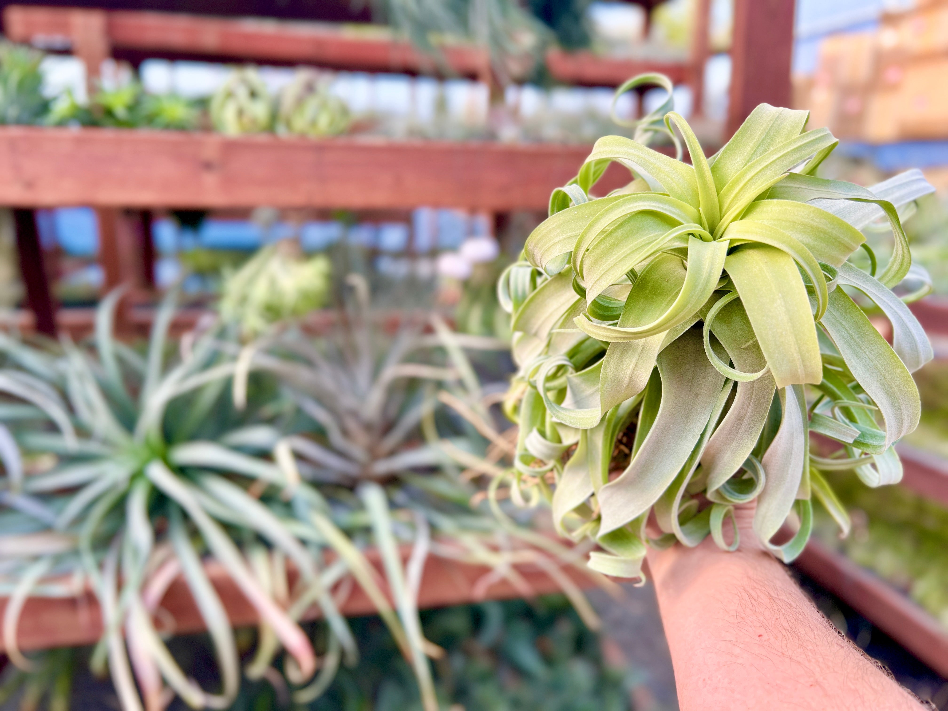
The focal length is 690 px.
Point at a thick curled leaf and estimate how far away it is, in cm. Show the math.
Location: (665, 432)
Opposite edges: (606, 533), (701, 336)
Size in pixels = √((701 - 606)² + (533 - 336)²) = 219 px
Actual size ≈ 15.0 cm
Distance = focal length × actual size / size in pixels = 690 × 15.0 / 219 = 47.3 cm
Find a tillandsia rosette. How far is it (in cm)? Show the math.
Location: (709, 340)
Opposite edges: (580, 538), (834, 139)
Size in pixels = √((834 - 580)² + (538 - 139)²) = 473 px
Actual size ≈ 32.0 cm
Distance = focal length × actual size / size in pixels = 690 × 32.0 / 473 = 46.7 cm
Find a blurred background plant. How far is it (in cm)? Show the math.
Location: (275, 287)
Opposite edges: (221, 311), (329, 262)
Size in pixels = √((329 - 221)² + (311 - 262)²) = 119 px
Actual size ≈ 20.0 cm
Distance = focal length × actual size / size in pixels = 690 × 20.0 / 119 = 116.0 cm
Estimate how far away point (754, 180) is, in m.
0.449
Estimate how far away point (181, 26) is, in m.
1.362
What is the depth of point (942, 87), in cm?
169.8
